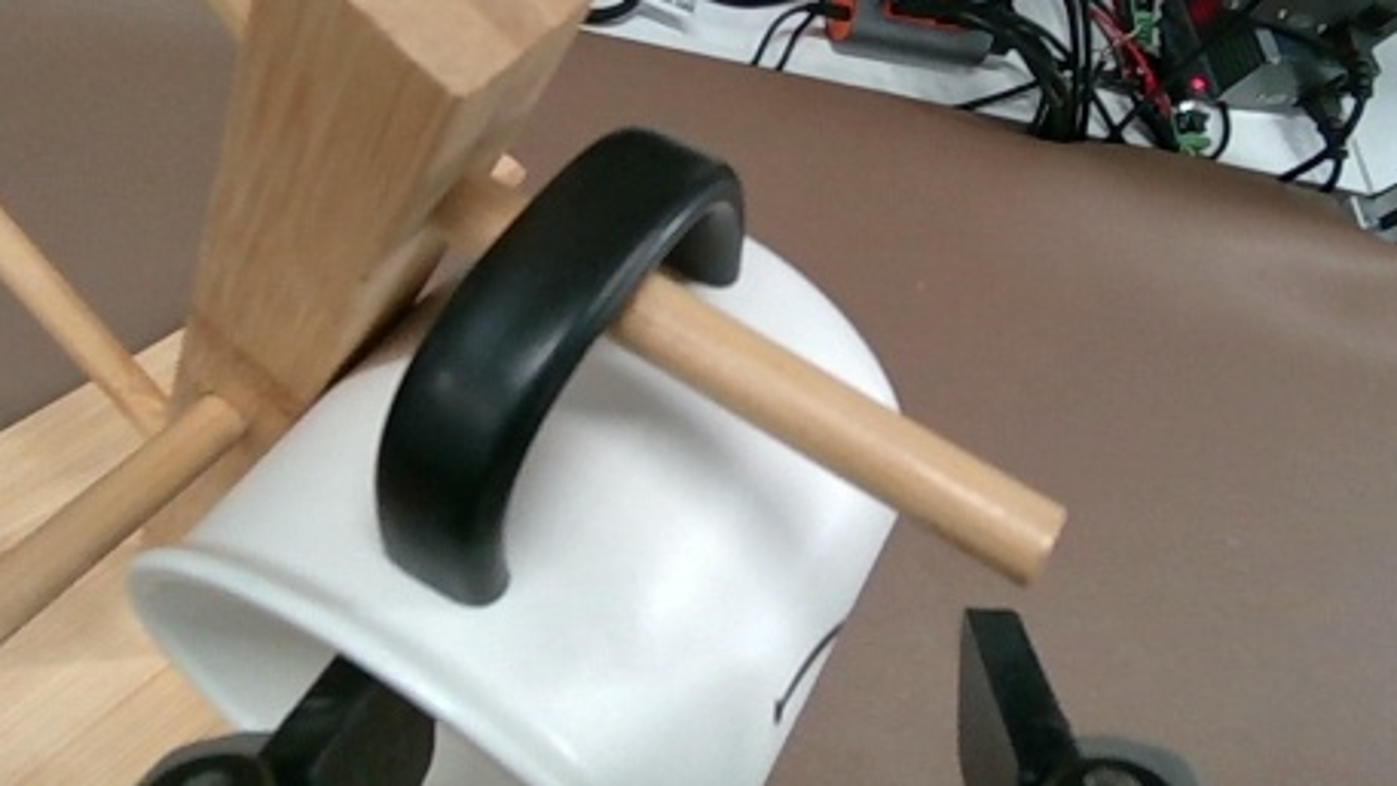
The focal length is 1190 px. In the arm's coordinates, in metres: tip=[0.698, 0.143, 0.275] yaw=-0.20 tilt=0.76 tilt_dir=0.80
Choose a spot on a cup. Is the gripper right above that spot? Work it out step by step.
Cup: at (619, 704)
Going straight down, the gripper lands at: (693, 693)
Offset right in the picture: about -0.017 m
Offset up in the picture: about -0.005 m
Picture right, in the arm's axes = (cos(yaw), sin(yaw)) = (cos(-0.20), sin(-0.20)) = (0.980, -0.199)
Picture up, in the arm's axes = (-sin(yaw), cos(yaw)) = (0.199, 0.980)
Move = offset right * picture right + offset up * picture up = -0.017 * (0.980, -0.199) + (-0.005) * (0.199, 0.980) = (-0.018, -0.002) m
New position = tip + move = (0.698, 0.143) + (-0.018, -0.002) = (0.680, 0.141) m
Length of the move = sqrt((-0.018)^2 + (-0.002)^2) = 0.018 m
Lined up (within 0.02 m)? 0.018 < 0.02, so yes
